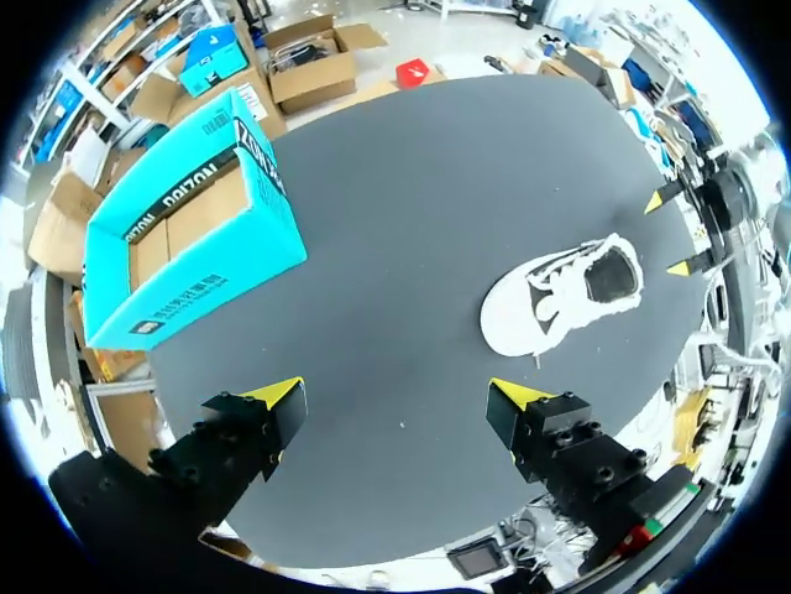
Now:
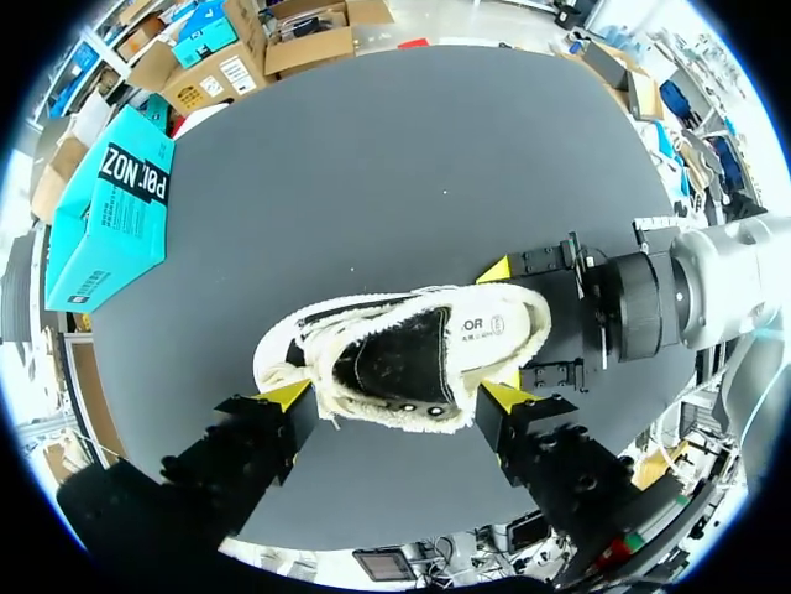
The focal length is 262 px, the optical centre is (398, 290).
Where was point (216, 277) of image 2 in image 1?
[401, 265]
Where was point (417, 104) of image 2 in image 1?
[514, 127]
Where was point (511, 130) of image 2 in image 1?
[572, 145]
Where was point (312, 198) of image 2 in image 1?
[477, 194]
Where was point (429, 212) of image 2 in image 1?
[553, 203]
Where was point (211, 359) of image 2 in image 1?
[407, 347]
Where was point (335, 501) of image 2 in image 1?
hidden
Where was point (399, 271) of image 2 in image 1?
[551, 242]
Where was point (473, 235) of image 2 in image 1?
[578, 216]
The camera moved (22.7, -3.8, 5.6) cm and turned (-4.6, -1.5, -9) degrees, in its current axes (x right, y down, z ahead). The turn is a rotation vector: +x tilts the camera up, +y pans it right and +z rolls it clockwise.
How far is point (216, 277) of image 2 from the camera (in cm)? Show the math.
In image 1: (401, 265)
Lens distortion: too large to triangulate
Depth ≈ 24.9 cm
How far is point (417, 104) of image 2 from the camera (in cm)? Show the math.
In image 1: (514, 127)
Lens distortion: too large to triangulate
Depth ≈ 26.5 cm
